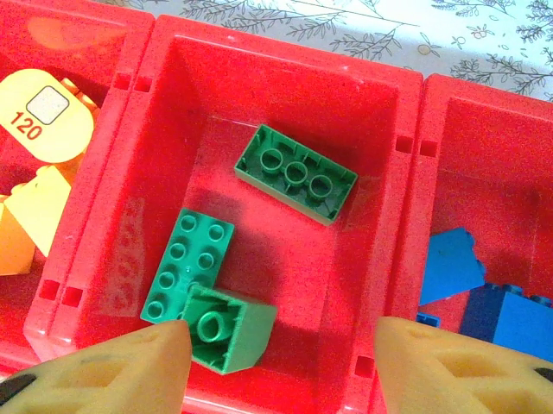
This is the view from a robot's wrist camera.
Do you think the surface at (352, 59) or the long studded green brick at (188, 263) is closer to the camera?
surface at (352, 59)

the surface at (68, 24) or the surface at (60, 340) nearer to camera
surface at (60, 340)

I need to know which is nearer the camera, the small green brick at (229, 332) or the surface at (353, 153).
small green brick at (229, 332)

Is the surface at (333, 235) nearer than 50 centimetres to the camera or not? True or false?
True

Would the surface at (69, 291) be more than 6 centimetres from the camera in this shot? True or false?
True

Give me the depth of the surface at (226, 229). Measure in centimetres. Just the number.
18.7

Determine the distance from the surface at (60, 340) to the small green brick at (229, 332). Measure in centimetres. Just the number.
7.0

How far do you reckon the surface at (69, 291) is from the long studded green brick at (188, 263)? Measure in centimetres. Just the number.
6.4

